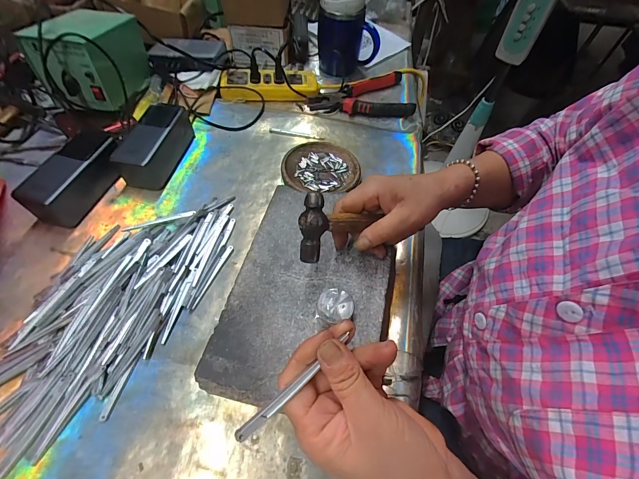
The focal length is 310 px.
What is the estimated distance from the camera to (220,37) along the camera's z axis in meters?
0.65

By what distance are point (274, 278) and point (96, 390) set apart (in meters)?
0.20

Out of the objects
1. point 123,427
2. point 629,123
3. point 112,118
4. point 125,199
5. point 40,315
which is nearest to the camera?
point 629,123

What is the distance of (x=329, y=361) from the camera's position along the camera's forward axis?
194 mm

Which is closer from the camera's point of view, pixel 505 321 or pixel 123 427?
pixel 505 321

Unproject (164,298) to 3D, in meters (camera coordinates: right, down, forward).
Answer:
(-0.173, 0.067, 0.350)

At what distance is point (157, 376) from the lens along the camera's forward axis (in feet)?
1.04

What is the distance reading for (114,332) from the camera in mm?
323

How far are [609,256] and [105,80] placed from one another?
23.97 inches

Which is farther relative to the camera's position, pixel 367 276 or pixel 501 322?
pixel 367 276

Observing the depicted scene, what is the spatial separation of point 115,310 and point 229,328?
13.5 centimetres

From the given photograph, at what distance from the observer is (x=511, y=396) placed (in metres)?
0.22

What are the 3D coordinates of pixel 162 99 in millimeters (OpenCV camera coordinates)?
(-258, -230, 526)

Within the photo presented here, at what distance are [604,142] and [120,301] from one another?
18.31 inches

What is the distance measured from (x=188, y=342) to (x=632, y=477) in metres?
0.35

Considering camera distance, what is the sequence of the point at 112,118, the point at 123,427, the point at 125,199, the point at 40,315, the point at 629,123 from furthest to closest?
the point at 112,118, the point at 125,199, the point at 40,315, the point at 123,427, the point at 629,123

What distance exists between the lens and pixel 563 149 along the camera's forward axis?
1.100 ft

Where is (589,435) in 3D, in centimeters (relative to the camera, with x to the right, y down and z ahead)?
(15.7, 11.4, 17.2)

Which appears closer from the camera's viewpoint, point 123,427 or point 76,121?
point 123,427

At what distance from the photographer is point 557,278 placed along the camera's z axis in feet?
0.74

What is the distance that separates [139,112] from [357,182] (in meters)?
0.39

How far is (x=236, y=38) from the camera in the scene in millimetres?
607

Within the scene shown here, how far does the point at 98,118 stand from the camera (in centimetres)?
47.4
